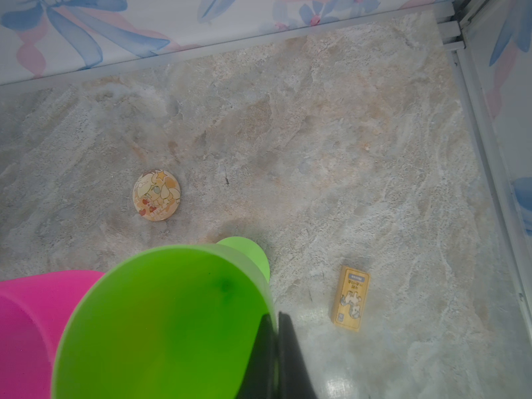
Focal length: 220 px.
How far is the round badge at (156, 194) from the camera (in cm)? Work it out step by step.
Real span ≈ 5.7 cm
Opposite edges: (133, 201), (179, 189)
Span in pixels = √((179 - 133)² + (201 - 189)²) = 48 px
Distance = focal length · real span / span in pixels = 220 · 5.7 / 48 = 26.1 cm
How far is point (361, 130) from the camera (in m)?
0.280
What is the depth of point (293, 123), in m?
0.281
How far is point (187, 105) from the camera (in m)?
0.284
